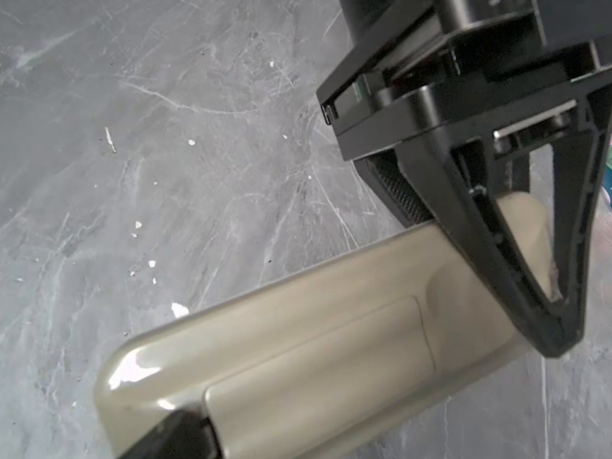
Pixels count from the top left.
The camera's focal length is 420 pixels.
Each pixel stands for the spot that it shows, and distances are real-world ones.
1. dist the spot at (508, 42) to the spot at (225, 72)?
approximately 331 mm
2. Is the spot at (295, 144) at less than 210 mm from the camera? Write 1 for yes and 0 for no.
0
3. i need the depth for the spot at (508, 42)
approximately 83 mm
